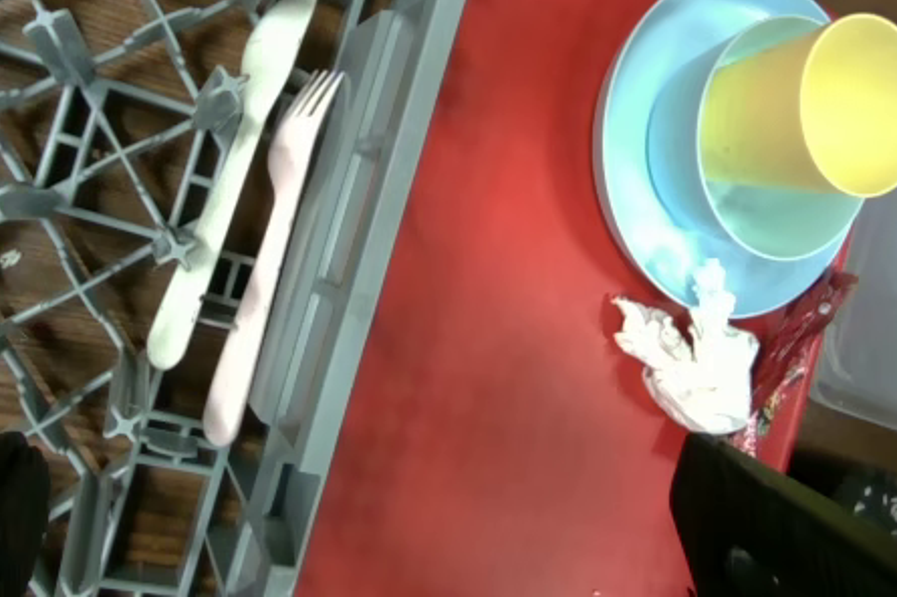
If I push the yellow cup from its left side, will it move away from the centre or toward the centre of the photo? away from the centre
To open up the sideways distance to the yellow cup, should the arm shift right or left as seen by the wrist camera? left
